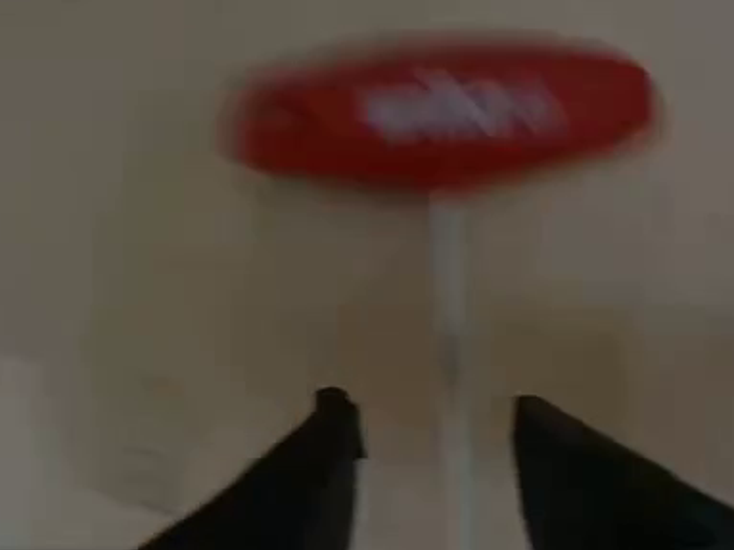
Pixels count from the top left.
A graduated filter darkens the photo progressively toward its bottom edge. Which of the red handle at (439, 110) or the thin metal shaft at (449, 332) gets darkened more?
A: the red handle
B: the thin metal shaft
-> B
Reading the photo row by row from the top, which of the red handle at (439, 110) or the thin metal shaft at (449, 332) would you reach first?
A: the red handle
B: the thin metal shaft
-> A
